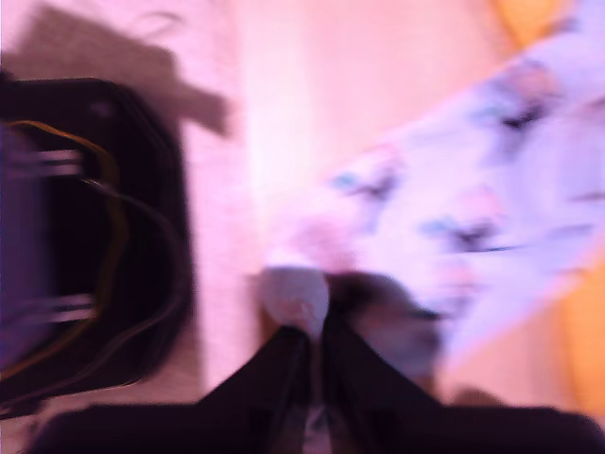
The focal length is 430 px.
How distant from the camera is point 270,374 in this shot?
3.51 inches

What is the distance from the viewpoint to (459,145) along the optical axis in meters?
0.145

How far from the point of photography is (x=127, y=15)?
141 mm

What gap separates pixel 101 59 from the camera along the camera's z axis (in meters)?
0.140

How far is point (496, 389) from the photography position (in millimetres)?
152

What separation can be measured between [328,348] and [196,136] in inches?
3.22

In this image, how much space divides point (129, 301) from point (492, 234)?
0.121 m

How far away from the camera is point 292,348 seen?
10.0 cm

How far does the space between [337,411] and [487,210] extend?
8.5cm

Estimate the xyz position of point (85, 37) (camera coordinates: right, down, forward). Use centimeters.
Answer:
(-7.2, -6.2, 13.9)

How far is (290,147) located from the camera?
0.142 meters

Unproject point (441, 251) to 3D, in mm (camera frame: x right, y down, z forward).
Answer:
(44, 7, 143)

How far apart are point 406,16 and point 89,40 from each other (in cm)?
10.6

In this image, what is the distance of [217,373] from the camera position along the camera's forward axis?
0.470 feet

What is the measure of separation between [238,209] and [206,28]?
2.39 inches

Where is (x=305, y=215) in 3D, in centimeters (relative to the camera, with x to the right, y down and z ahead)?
(-0.1, -0.5, 14.1)

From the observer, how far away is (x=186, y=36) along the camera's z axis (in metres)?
0.143

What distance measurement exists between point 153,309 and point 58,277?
0.030 m
